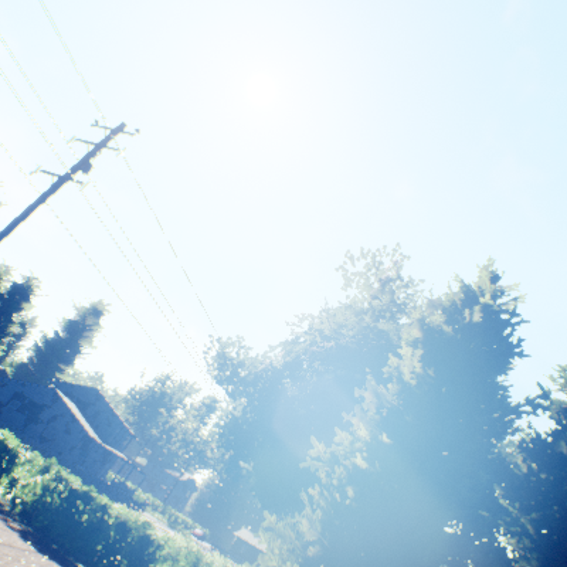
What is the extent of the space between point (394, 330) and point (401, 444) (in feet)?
61.3

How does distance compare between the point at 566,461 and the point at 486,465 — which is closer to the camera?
the point at 566,461

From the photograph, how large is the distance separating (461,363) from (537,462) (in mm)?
2889

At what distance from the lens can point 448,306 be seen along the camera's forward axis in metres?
11.8

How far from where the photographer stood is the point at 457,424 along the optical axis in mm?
9949

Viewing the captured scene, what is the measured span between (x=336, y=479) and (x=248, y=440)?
78.8ft

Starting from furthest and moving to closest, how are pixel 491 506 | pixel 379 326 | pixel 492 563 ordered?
1. pixel 491 506
2. pixel 379 326
3. pixel 492 563

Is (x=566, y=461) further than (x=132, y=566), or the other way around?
(x=132, y=566)

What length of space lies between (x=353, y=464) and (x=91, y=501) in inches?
335

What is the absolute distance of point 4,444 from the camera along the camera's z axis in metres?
13.6

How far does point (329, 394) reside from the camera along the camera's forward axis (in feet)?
83.0

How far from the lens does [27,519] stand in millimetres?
13430

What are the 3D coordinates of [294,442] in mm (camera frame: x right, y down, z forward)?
(654, 9331, 25115)

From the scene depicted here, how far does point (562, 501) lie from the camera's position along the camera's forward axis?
8154mm

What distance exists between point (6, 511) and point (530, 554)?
14.7m

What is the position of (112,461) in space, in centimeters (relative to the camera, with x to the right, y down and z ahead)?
(-2476, 2626, 6406)

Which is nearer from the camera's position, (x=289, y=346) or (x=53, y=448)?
(x=289, y=346)

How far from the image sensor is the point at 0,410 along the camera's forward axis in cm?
4895

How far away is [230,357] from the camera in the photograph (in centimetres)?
3020

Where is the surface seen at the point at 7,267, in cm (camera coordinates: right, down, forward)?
(-4689, -197, 8077)

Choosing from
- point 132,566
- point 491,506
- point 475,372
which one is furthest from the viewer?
point 491,506

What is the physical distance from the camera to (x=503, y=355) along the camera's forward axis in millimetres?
11267

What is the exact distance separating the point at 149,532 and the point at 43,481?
4974 mm
